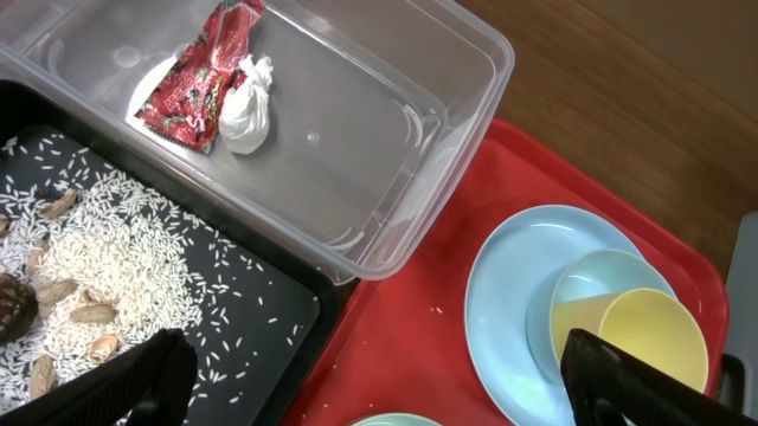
Query: What lateral and vertical jog brings the TCP onto the line toward the red tray at (x=393, y=367) (inches)?
Result: Right 0.4 inches / down 6.0 inches.
Query: Is the gripper more to the left than the blue plate at (x=551, y=234) is? True or false?
Result: True.
Query: How far ahead of your fingertips is the red tray at (x=393, y=367), counting only the way the gripper faces (inches)?
Result: About 5.2 inches.
